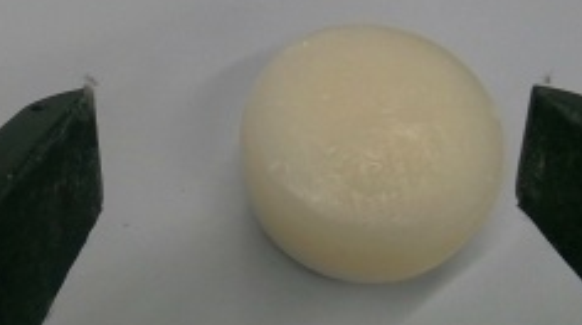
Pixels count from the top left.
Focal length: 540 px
> Jaw opening for the cream-coloured ball at pixel (371, 129) (m)? Answer in JSON.
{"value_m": 0.062}
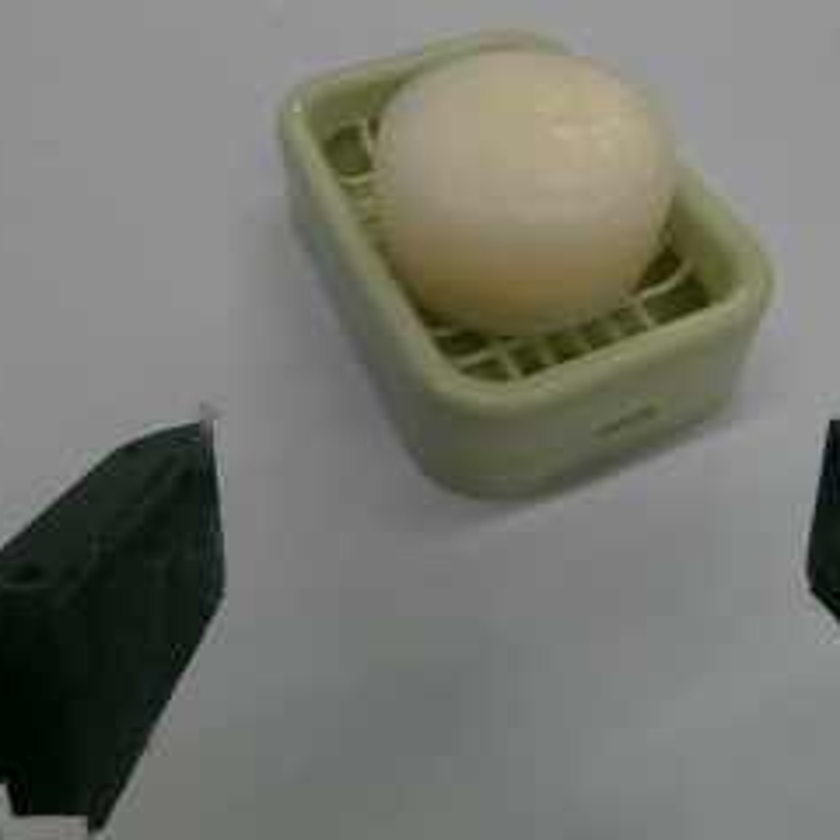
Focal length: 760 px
> Jaw opening for the round white soap-like ball at pixel (523, 166) (m)? Answer in JSON.
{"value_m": 0.061}
